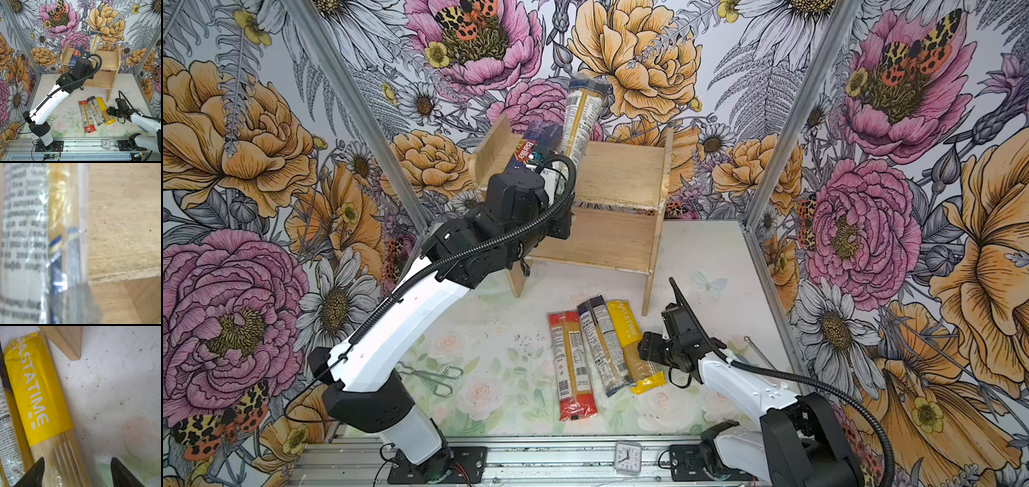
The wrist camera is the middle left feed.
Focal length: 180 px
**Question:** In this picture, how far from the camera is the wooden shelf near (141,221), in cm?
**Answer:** The camera is 18.3 cm from the wooden shelf near (141,221).

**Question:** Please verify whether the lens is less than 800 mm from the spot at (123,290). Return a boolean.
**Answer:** True

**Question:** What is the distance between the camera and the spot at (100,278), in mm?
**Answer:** It's roughly 144 mm from the lens.

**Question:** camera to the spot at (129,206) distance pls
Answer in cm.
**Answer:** The depth is 19.4 cm.

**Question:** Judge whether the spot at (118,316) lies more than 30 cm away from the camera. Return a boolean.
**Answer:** True

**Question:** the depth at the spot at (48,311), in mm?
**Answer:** About 57 mm.

